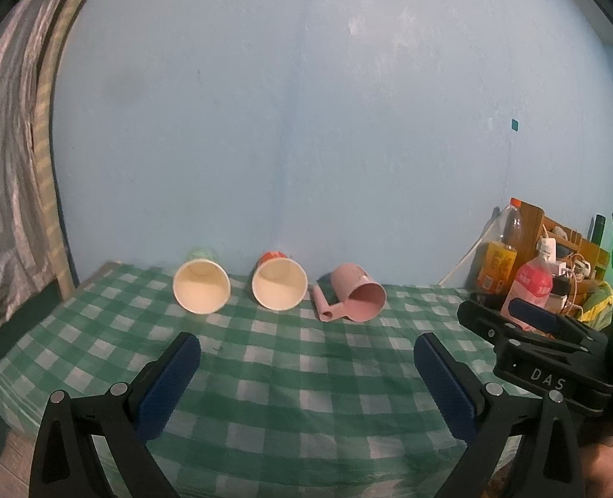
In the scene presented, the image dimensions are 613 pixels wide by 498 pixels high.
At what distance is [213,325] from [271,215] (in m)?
0.228

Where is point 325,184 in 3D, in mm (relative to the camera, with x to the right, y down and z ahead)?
(35, -120, 468)

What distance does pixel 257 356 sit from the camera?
0.302 metres

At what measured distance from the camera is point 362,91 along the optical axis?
0.410m

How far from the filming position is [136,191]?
16.42 inches

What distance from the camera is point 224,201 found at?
45.3cm

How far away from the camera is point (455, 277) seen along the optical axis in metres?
0.585

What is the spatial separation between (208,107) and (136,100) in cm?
15.9

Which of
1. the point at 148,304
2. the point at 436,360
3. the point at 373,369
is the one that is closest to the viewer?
the point at 436,360

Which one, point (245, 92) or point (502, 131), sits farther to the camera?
point (502, 131)

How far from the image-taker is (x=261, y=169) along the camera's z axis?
443 millimetres

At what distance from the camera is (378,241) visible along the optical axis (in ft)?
1.716

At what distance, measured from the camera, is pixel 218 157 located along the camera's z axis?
424 millimetres

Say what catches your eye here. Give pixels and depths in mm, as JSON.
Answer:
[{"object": "green paper cup", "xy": [201, 285], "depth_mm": 391}, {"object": "green checked table", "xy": [291, 379], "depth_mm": 275}, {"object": "pink drink bottle", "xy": [526, 288], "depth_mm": 382}, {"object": "red paper cup", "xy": [279, 283], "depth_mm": 457}, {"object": "orange drink bottle", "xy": [499, 257], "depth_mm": 501}, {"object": "handle", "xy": [320, 302], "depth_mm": 420}]

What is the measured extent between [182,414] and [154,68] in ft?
1.823

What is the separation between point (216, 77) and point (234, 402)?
0.496 m

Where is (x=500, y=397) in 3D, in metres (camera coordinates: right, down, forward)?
(0.061, 0.046, 0.054)

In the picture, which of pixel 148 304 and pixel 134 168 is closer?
pixel 148 304
